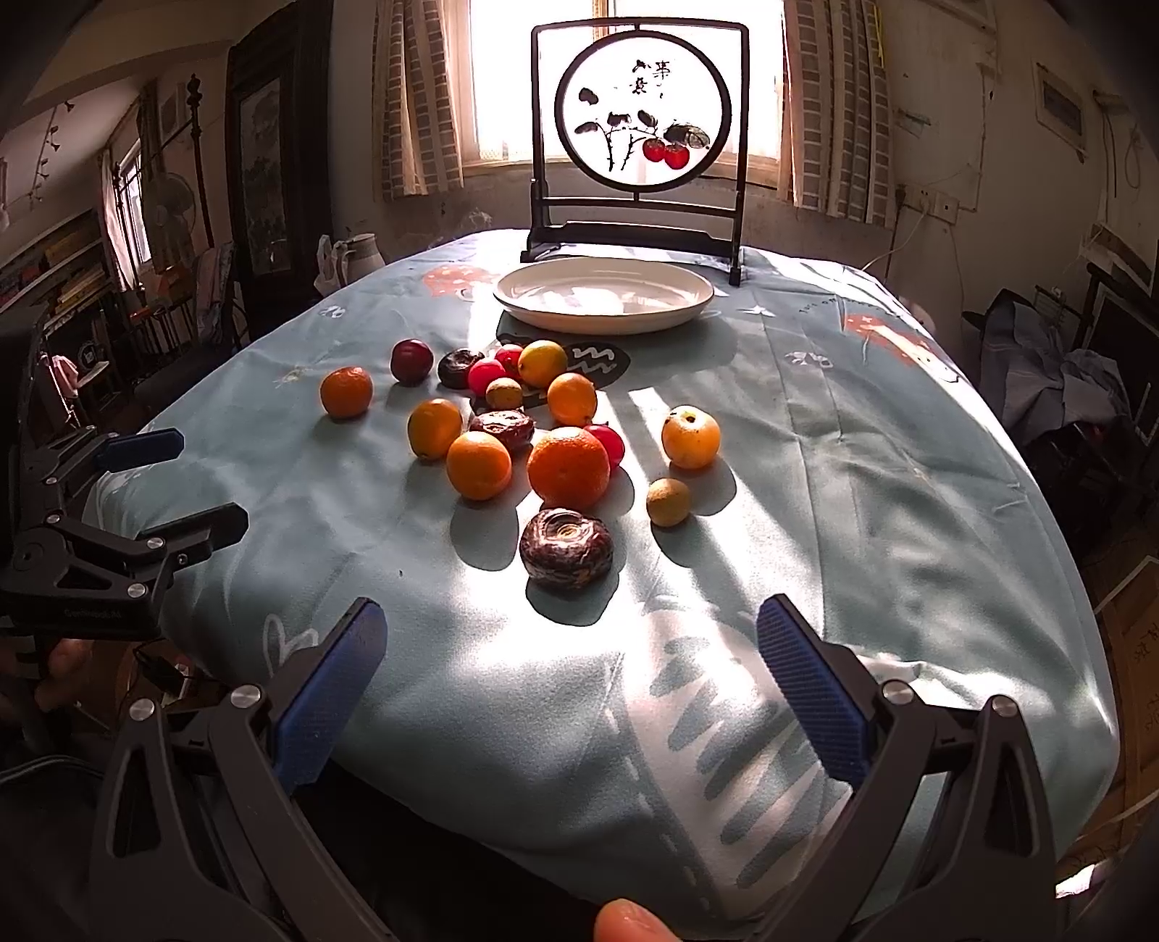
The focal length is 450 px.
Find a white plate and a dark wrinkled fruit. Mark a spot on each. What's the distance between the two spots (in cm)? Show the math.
White plate: pixel (569, 296), depth ~ 52.8 cm
Dark wrinkled fruit: pixel (565, 548), depth ~ 20.0 cm
Offset in the image plane ~ 25.5 cm
Depth offset = 52.8 - 20.0 = 32.8 cm
Straight-line distance = sqrt(offset in the image plane**2 + depth offset**2) = sqrt(25.5**2 + 32.8**2) = 41.5 cm
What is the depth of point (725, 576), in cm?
20.7
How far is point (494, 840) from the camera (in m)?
0.124
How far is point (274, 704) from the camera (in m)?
0.062
